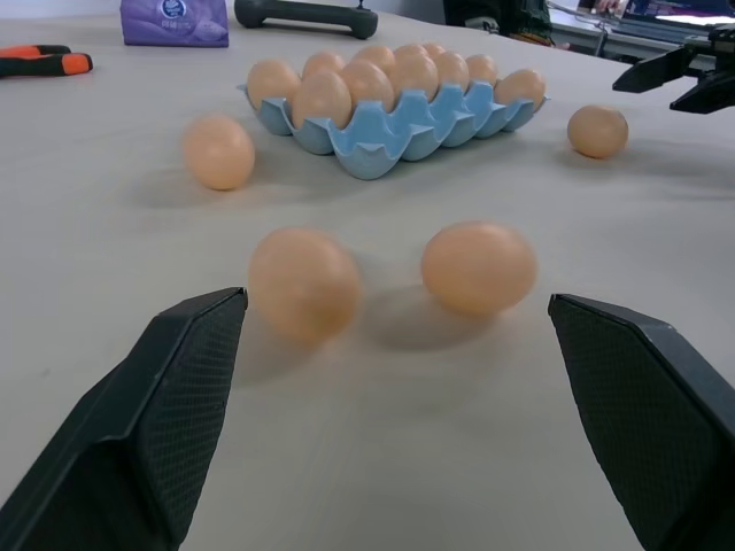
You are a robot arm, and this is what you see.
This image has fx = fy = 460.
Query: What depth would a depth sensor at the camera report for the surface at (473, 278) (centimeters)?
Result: 16.8 cm.
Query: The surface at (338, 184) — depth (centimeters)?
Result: 28.1 cm.
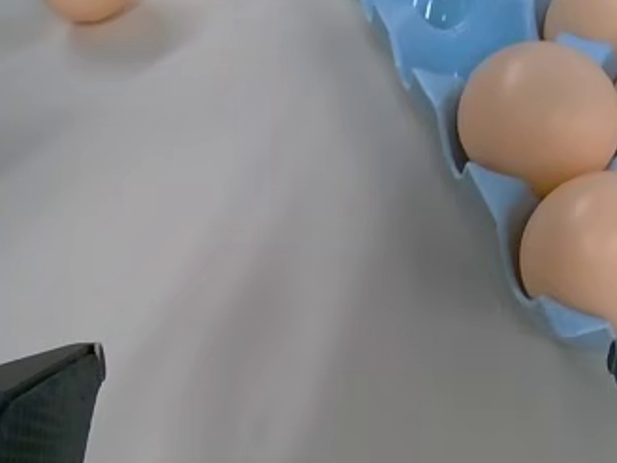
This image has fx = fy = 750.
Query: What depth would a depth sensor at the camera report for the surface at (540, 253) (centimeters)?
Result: 17.6 cm.
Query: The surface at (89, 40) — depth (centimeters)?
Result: 32.4 cm.
